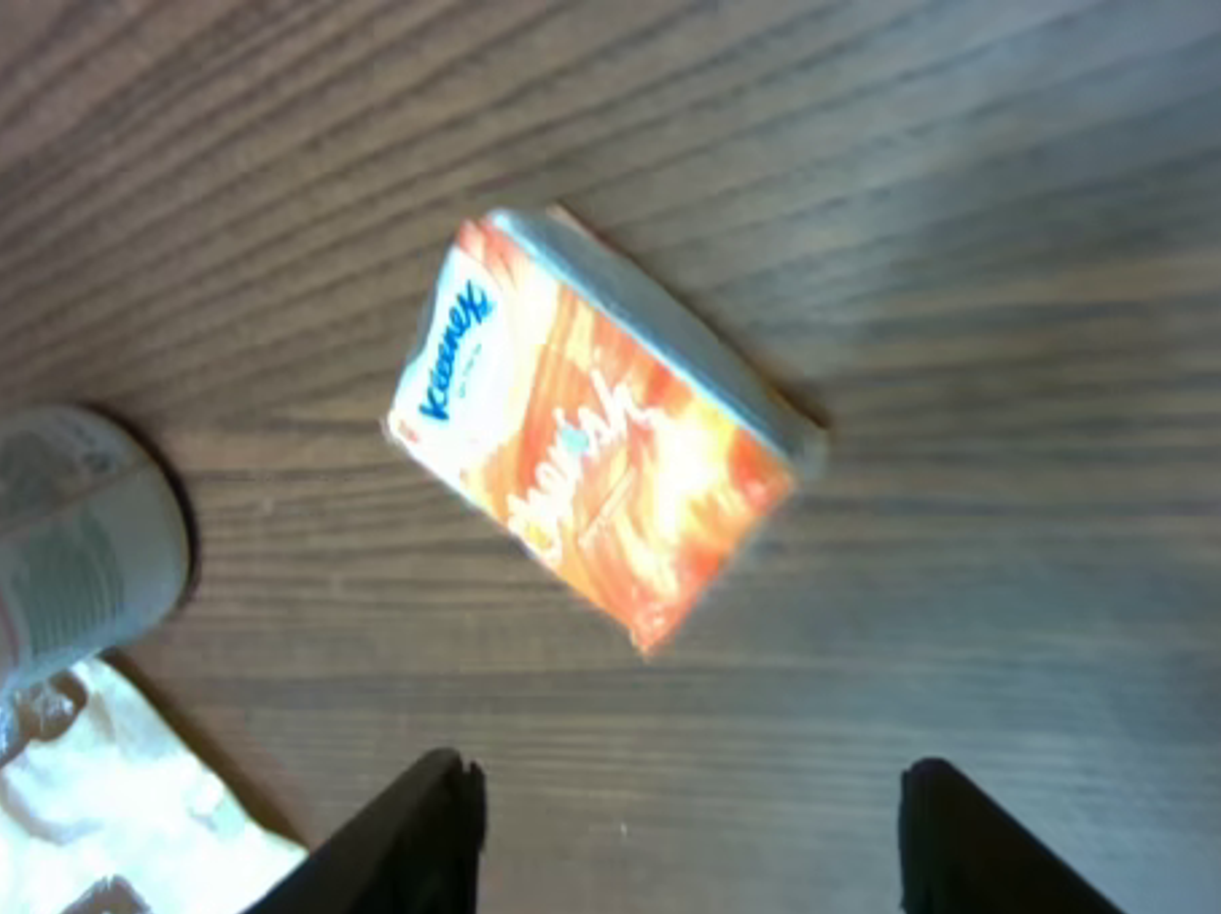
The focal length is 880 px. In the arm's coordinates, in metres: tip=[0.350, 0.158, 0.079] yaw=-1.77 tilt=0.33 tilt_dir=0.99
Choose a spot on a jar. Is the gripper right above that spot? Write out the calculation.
Jar: pixel (22, 520)
Where the gripper would land: (847, 527)
Offset right in the image ~ -0.180 m
Offset up in the image ~ -0.007 m
Image right, in the arm's axes = (cos(yaw), sin(yaw)) = (cos(-1.77), sin(-1.77)) = (-0.198, -0.980)
Image up, in the arm's axes = (-sin(yaw), cos(yaw)) = (0.980, -0.198)
Move = offset right * image right + offset up * image up = -0.180 * (-0.198, -0.980) + (-0.007) * (0.980, -0.198) = (0.029, 0.178) m
Target = tip + move = (0.350, 0.158) + (0.029, 0.178) = (0.379, 0.336) m
Distance to move = sqrt(0.029**2 + 0.178**2) = 0.180 m
Lined up (within 0.02 m)? 0.180 >= 0.02, so no
